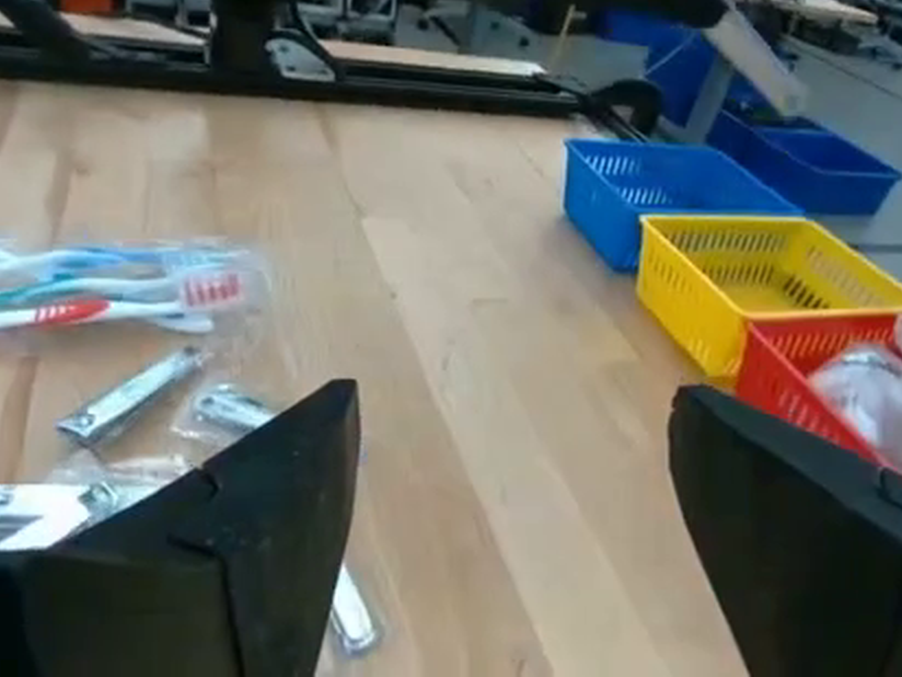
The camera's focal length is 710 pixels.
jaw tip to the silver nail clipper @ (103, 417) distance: 0.244 m
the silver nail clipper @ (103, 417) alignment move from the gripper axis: left: 0.153 m / down: 0.100 m
